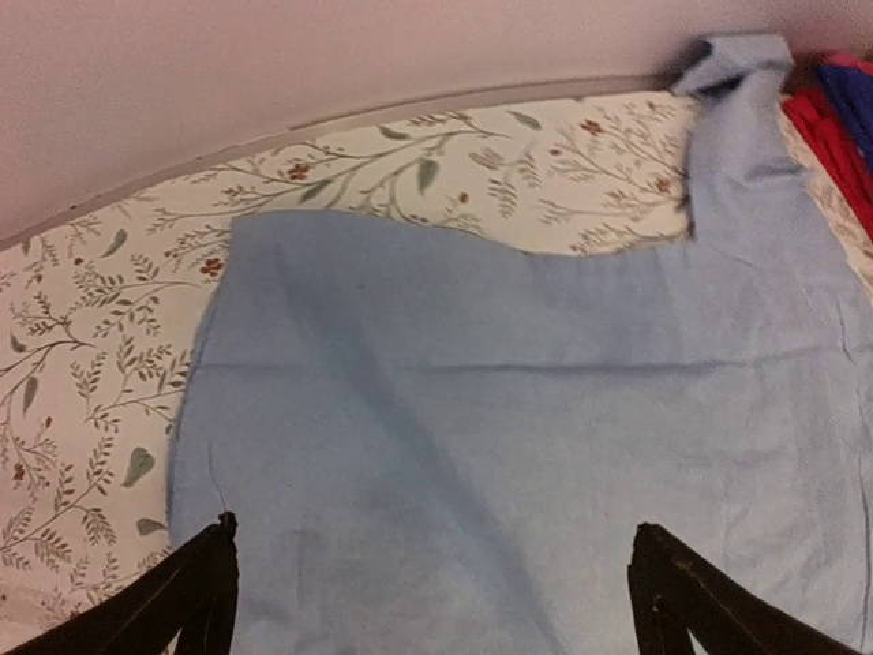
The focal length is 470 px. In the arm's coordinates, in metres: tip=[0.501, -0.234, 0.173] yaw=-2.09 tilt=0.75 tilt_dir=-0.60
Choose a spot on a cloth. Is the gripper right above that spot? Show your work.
Cloth: pixel (441, 422)
Going straight down, the gripper lands at: (413, 499)
Error right in the image: about 0.017 m
Error up in the image: about 0.045 m
Image right, in the arm's axes = (cos(yaw), sin(yaw)) = (cos(-2.09), sin(-2.09)) = (-0.496, -0.868)
Image up, in the arm's axes = (-sin(yaw), cos(yaw)) = (0.868, -0.496)
Move = error right * image right + error up * image up = 0.017 * (-0.496, -0.868) + 0.045 * (0.868, -0.496) = (0.031, -0.037) m
Goal = tip + move = (0.501, -0.234) + (0.031, -0.037) = (0.532, -0.271) m
Length of the move = sqrt(0.031^2 + (-0.037)^2) = 0.048 m
Lined up (within 0.02 m)? 0.048 >= 0.02, so no
